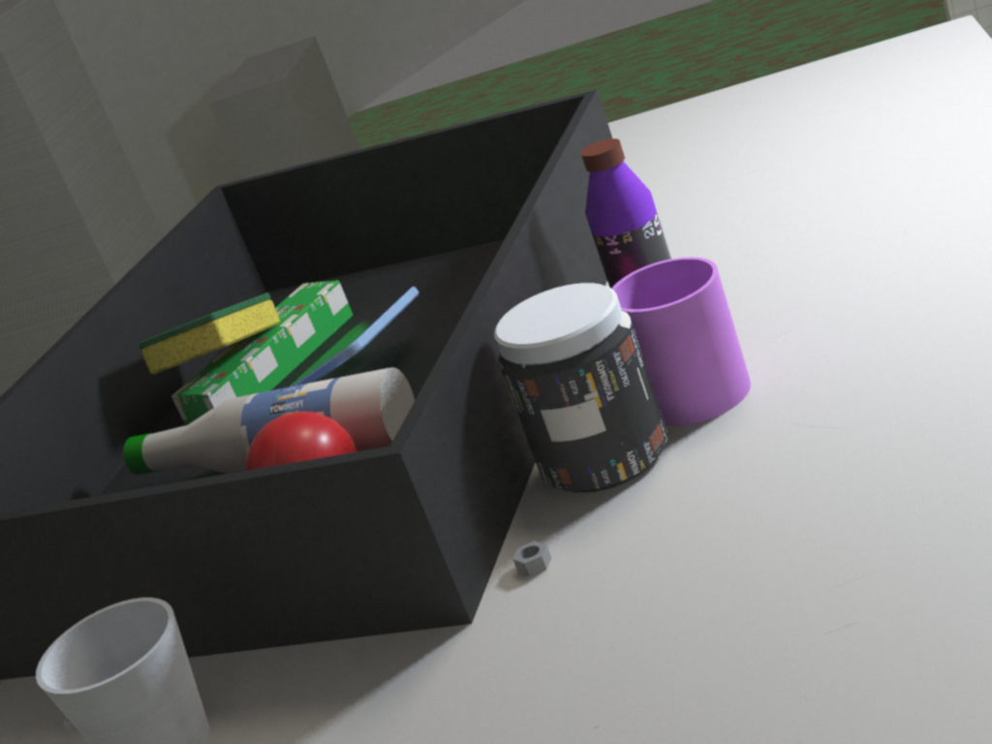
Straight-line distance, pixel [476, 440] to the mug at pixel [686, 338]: 15.4 cm.
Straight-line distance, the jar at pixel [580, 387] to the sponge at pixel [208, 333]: 40.0 cm.
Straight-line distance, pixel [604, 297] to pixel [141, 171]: 420.0 cm.
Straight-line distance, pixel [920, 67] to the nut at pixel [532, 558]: 80.3 cm.
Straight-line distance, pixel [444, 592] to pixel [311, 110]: 364.3 cm.
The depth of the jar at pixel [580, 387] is 89.9 cm.
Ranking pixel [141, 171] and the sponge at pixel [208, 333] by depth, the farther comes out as pixel [141, 171].
